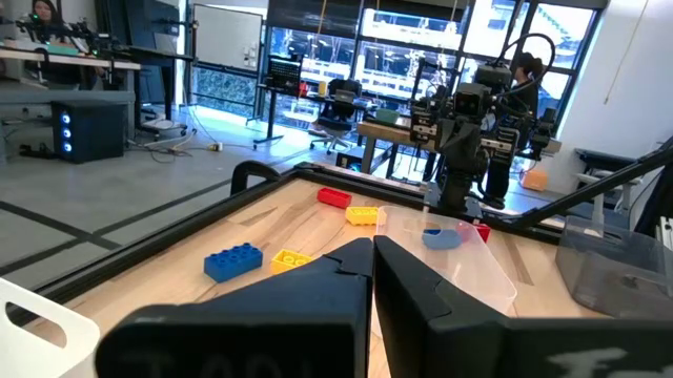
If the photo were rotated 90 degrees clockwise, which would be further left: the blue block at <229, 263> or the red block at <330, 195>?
the blue block

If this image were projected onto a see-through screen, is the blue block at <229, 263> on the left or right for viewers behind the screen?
right

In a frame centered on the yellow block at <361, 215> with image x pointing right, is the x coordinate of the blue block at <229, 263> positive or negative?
negative

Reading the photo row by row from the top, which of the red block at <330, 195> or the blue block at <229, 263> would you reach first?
the red block

